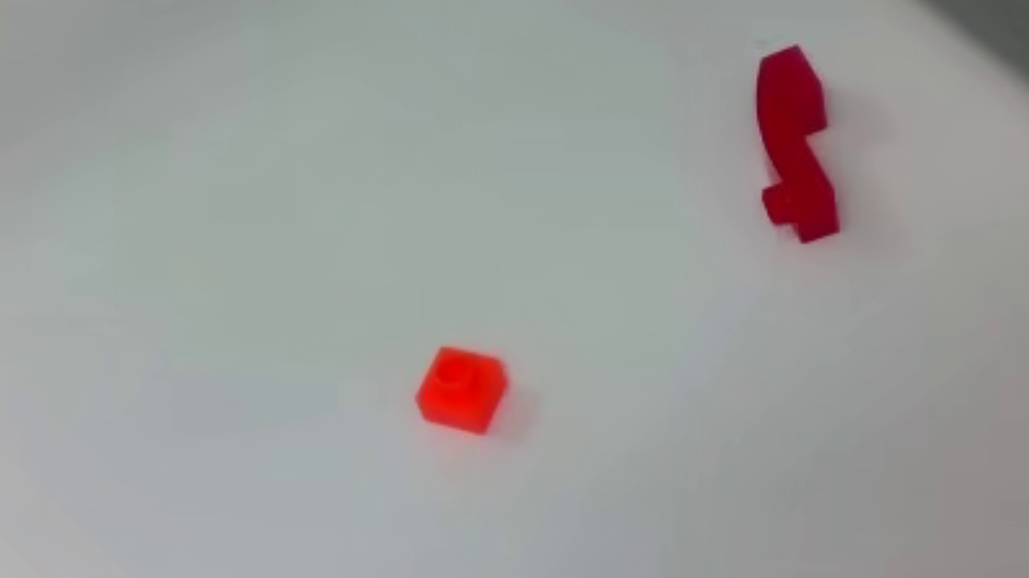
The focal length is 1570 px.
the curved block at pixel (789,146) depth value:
37 cm.
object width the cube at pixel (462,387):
2 cm.
